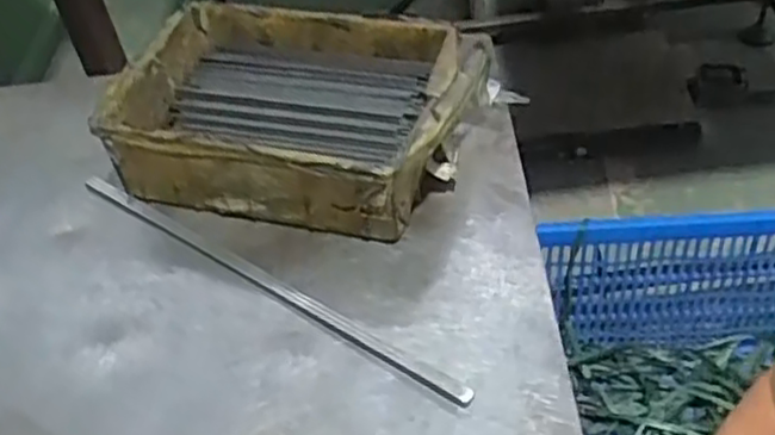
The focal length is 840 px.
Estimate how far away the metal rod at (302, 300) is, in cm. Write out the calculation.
Edge pixels: (90, 178), (470, 400)
Physical size ≈ 30.6 cm
Apparent size = √((470 − 90)² + (400 − 178)²) = 440 px
Distance = focal length × physical size ÷ apparent size = 840 × 30.6 ÷ 440 = 58.4 cm
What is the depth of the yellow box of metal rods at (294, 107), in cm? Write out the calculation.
Edge pixels: (98, 102), (457, 162)
Physical size ≈ 27.9 cm
Apparent size = √((457 − 98)² + (162 − 102)²) = 364 px
Distance = focal length × physical size ÷ apparent size = 840 × 27.9 ÷ 364 = 64.4 cm
